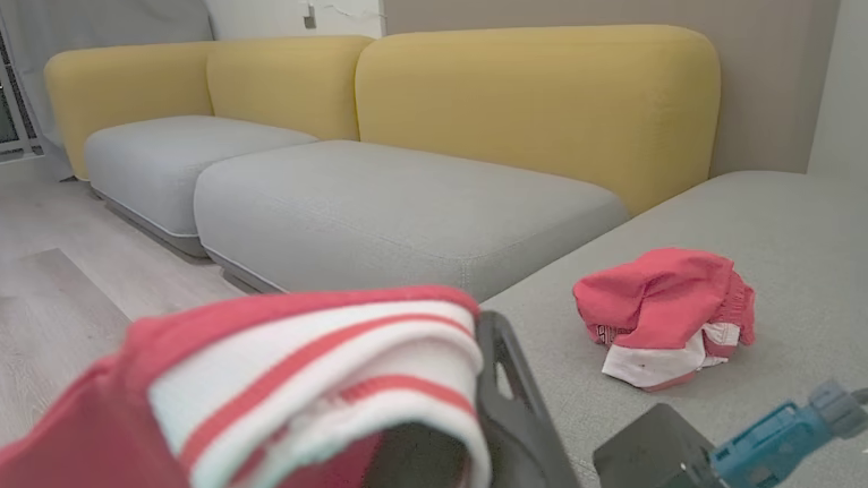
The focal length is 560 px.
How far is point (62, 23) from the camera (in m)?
2.81
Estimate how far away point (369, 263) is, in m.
1.06
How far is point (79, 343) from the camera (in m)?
1.35
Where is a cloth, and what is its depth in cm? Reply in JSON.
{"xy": [665, 305], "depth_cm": 50.9}
